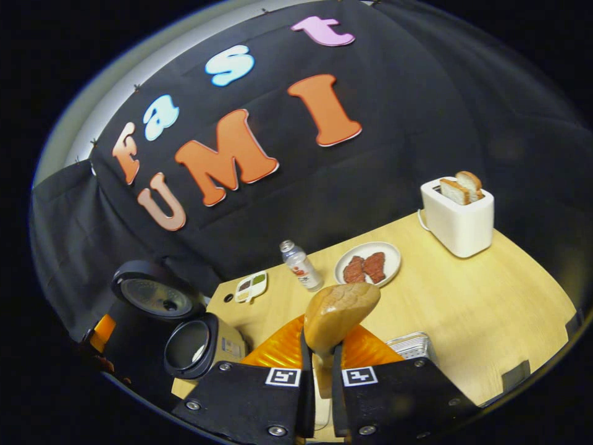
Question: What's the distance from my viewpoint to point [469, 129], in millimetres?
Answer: around 448 millimetres

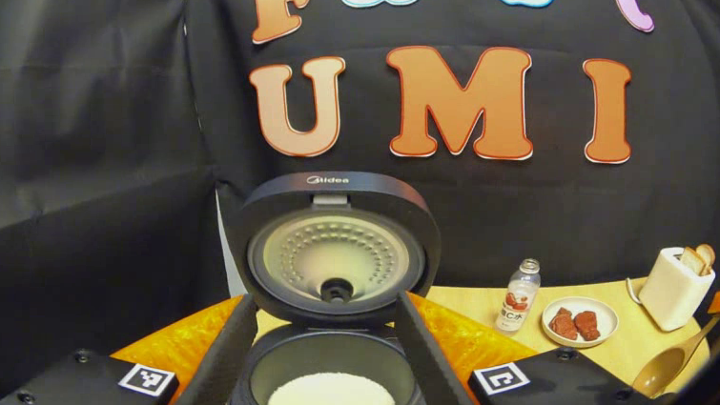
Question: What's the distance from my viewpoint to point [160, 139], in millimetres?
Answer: around 789 millimetres

